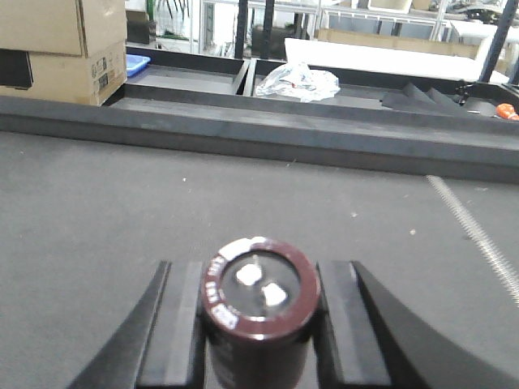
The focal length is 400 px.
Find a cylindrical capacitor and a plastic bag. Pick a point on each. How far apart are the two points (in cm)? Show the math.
Cylindrical capacitor: at (260, 284), depth ≈ 10.2 cm
Plastic bag: at (293, 80), depth ≈ 146.1 cm
Offset across the image ≈ 41.4 cm
Depth offset = 146.1 − 10.2 = 135.9 cm
Distance = √(offset across the image² + depth offset²) = √(41.4² + 135.9²) = 142.1 cm
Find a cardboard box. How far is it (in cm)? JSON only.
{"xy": [63, 49], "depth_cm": 74.1}
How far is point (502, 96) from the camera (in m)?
1.76
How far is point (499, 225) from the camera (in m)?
0.70
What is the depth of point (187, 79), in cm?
163.1
